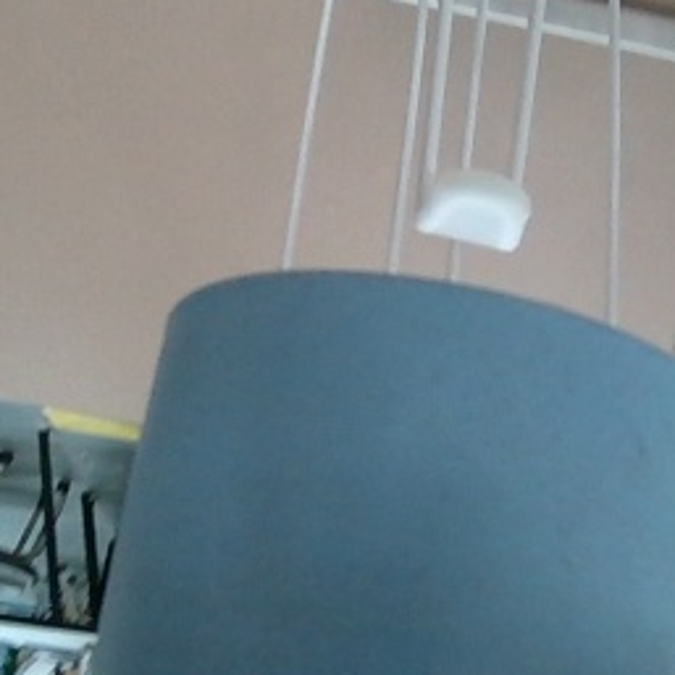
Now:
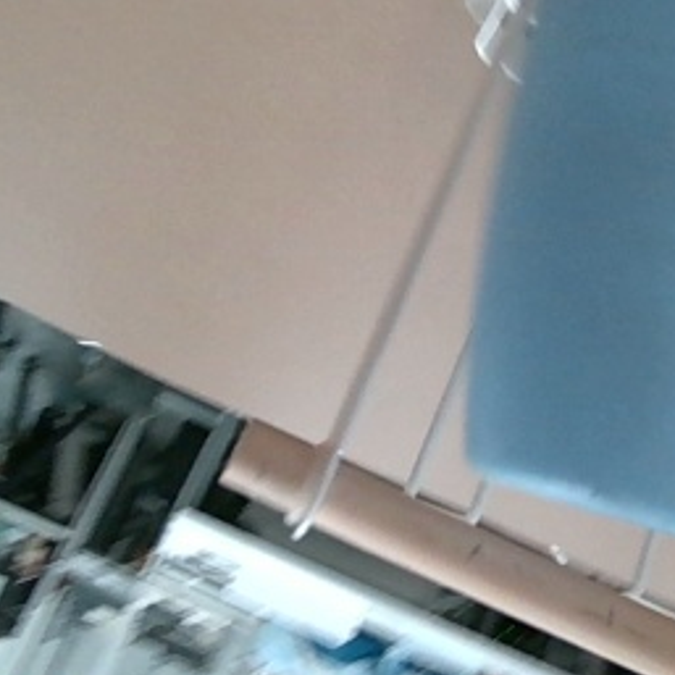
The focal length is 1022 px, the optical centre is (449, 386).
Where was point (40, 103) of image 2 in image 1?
[0, 186]
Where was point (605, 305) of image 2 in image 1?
moved
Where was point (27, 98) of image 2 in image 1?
out of view
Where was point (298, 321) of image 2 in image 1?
hidden
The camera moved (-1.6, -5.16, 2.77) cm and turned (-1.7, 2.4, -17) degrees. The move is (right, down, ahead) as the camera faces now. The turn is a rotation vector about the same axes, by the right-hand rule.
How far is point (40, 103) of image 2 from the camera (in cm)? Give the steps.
Same point in image 1: (0, 186)
Lens distortion: small
Without the rotation = (0, 186) rotated by (1.7, -2.4, 17) degrees = (30, 18)
Parallax in y = 18 - 103 = -85 px
Pixels from centre = 18 - 386 = -368 px
Depth = (focal length * move down - pixels from centre * move ahead) / parallax = (1022 * (-5.16) - (-368) * 2.77) / (-85) = (-5273.52 - (-1019.36)) / (-85) = -4254.16 / (-85) = 50.0 cm
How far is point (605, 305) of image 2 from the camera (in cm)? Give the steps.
Same point in image 1: it moved, so can't triangulate
Estimated depth ~ 16.7 cm
